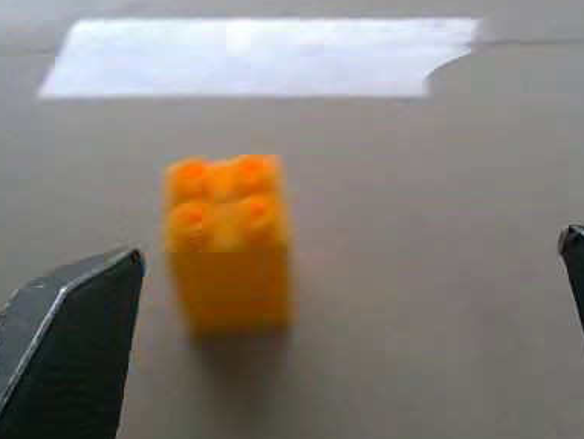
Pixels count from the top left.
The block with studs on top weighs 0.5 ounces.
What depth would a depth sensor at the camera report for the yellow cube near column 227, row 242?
approx. 15.0 centimetres
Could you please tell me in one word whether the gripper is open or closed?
Open
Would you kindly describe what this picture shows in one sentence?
A slightly blurry yellow-orange toy building block stands on a plain grey surface between two dark gripper fingers, with a bright white patch behind it.
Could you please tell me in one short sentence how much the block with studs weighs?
The block weighs 0.5 ounces.
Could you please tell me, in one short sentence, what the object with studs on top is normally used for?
It is normally used for building things by connecting it with other toy bricks.
